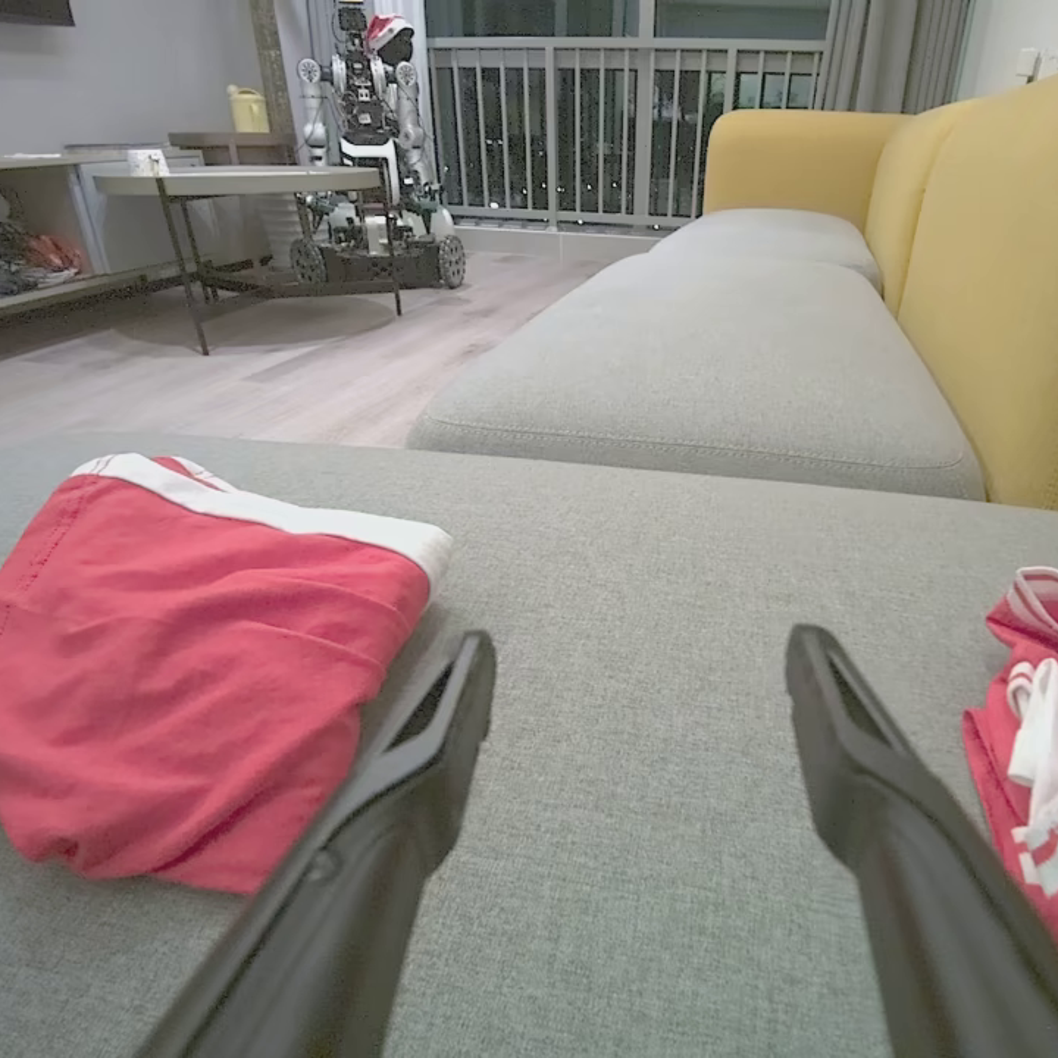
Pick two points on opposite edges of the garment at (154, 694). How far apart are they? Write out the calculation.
Real span ~ 15.2 cm
Opposite edges: (64, 861), (263, 497)
Span in the image = sqrt((263 - 64)**2 + (861 - 497)**2) = 415 px
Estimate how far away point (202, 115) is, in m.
2.88
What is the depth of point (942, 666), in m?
0.30
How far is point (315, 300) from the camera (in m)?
2.77
